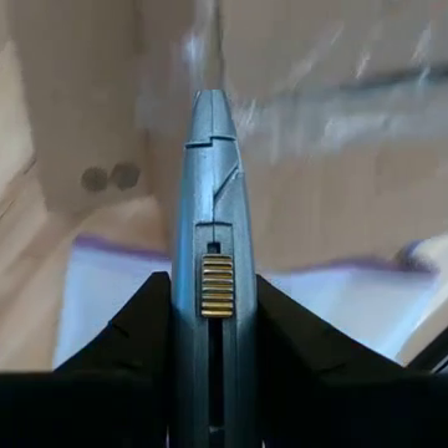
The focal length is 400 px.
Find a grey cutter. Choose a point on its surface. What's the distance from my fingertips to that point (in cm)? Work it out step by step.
Where the fingertips would meet: pixel (209, 293), depth ≈ 10.9 cm
Grey cutter: pixel (207, 187), depth ≈ 8.8 cm
Ahead = object depth - fingertip depth = 8.8 - 10.9 = -2.1 cm
Right of the fingertips ≈ -0.2 cm
Down from the fingertips ≈ -2.7 cm
Distance = √(ahead² + right² + down²) = √((-2.1)² + (-0.2)² + (-2.7)²) = 3.4 cm
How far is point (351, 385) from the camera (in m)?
0.05
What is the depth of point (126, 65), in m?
0.26
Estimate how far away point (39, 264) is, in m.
0.30
